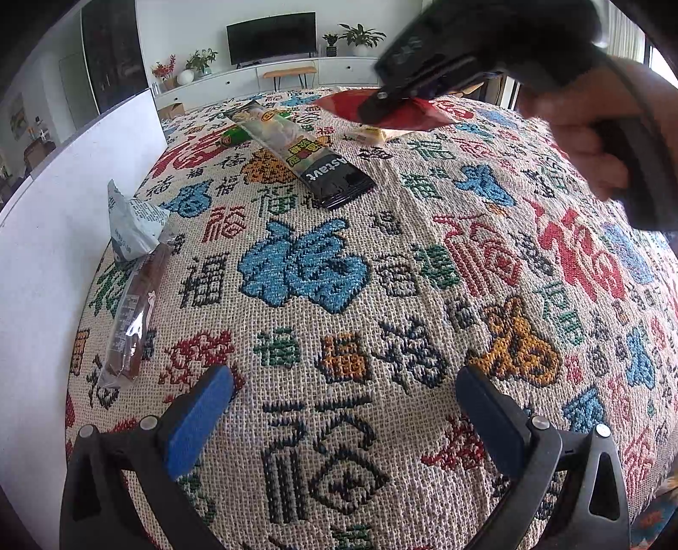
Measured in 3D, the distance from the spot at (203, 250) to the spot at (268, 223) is 4.7 centimetres.
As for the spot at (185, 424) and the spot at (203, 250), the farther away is the spot at (203, 250).
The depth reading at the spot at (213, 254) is 15.5 centimetres.
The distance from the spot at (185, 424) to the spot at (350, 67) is 284.8 centimetres.
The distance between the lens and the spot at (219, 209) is 18.5 centimetres.
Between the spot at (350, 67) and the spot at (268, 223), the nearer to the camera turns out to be the spot at (268, 223).
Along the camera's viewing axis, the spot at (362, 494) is 7.6 centimetres out.
